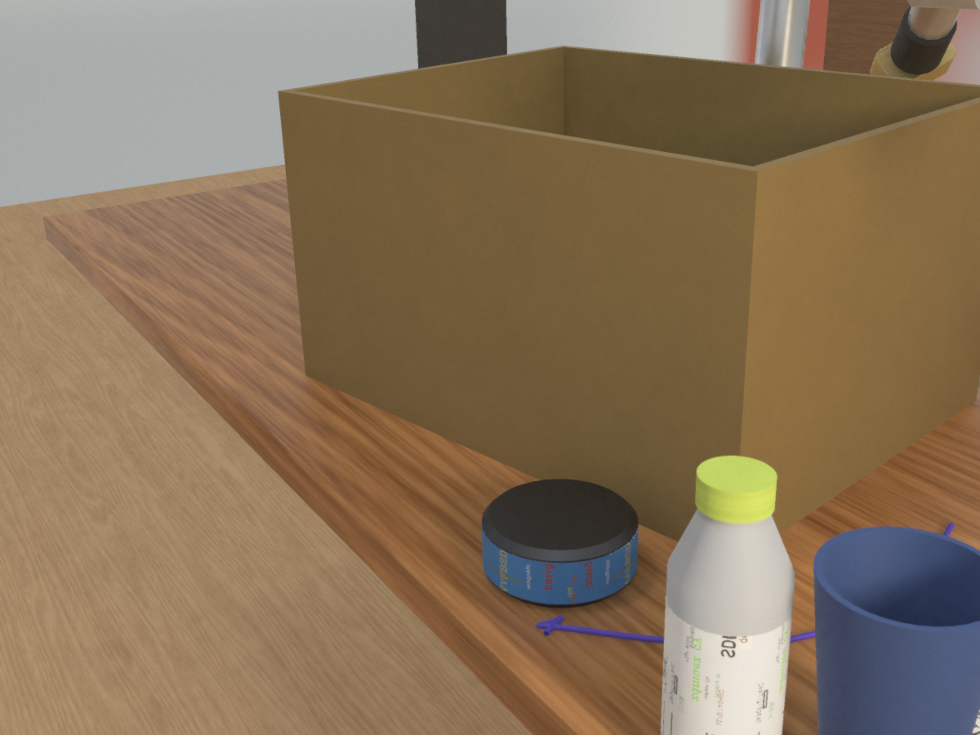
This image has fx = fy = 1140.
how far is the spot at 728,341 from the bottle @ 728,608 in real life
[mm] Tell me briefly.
It comes to 192 mm.

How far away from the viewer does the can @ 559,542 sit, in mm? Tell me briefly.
591 mm or so.

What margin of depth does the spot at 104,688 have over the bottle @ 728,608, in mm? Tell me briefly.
1374 mm.

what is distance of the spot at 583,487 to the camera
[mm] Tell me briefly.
Looks like 646 mm.

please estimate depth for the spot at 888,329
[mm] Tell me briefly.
The depth is 690 mm.

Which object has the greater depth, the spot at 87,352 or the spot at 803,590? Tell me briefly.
The spot at 87,352, I'd say.

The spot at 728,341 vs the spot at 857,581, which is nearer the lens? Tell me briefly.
The spot at 857,581, by the look of it.

